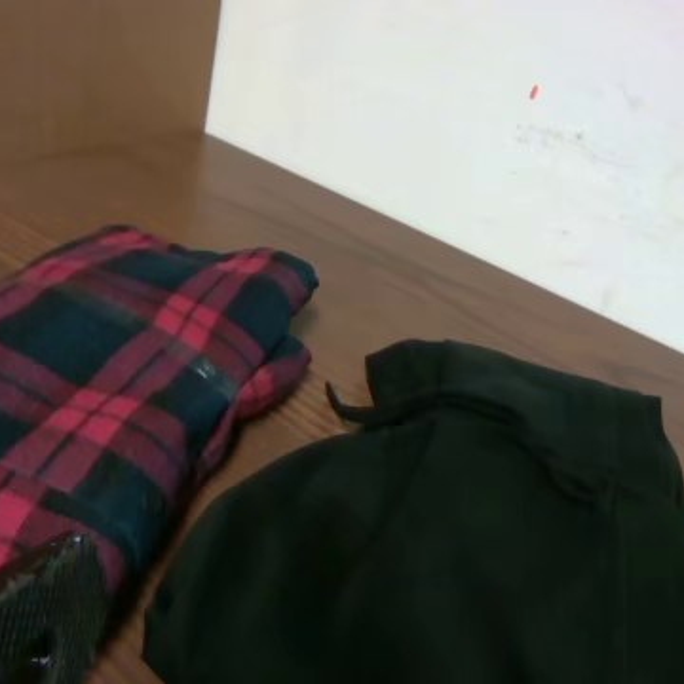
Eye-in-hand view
Should the operator aim the camera further right or left to push the teal garment near <458, 548> out of the frame sooner?

Left.

The red plaid shirt near <23, 418> should sit in the middle of the final image. Adding canvas is not allowed, only trimming: which side, right or left?

Right.

